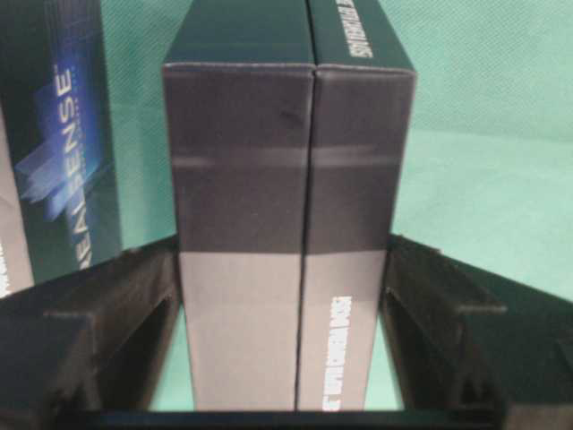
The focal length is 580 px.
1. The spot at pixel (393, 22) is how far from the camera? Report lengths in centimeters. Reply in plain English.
In this image, the depth of the spot at pixel (393, 22) is roughly 23.2 cm.
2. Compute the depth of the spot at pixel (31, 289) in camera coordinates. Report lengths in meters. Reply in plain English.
The spot at pixel (31, 289) appears at a camera distance of 0.104 m.
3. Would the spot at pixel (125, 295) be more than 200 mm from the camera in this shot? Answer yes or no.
no
